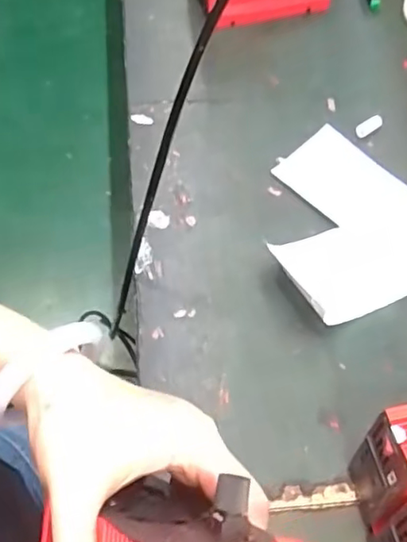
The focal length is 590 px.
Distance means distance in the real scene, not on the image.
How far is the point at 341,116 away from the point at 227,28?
18.5 cm

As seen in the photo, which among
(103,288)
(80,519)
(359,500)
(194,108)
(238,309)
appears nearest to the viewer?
(80,519)

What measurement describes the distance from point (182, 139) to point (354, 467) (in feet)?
1.32

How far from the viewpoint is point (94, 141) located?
1.50m

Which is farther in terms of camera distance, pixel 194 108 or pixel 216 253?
pixel 194 108

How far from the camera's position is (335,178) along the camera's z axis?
26.44 inches

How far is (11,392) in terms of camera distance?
286 millimetres

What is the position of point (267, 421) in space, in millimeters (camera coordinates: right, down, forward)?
(62, 147, 573)

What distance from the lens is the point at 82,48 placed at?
156.2 centimetres

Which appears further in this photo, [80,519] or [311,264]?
[311,264]

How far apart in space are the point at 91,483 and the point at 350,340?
401 millimetres

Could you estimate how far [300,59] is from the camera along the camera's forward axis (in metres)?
0.72

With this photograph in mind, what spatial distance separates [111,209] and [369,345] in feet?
3.21

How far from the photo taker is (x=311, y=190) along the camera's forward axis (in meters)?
0.67

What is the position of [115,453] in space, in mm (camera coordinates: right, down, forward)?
(-40, 83, 268)

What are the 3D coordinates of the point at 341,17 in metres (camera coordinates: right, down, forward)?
(0.175, -0.321, 0.750)

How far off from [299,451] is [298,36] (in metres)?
0.50

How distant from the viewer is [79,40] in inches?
61.80

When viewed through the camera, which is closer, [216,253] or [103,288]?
[216,253]

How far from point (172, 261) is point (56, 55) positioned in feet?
3.75

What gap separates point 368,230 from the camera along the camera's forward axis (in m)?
0.65

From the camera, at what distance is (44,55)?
5.108 ft

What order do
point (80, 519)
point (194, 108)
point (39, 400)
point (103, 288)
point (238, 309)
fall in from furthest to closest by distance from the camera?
1. point (103, 288)
2. point (194, 108)
3. point (238, 309)
4. point (39, 400)
5. point (80, 519)
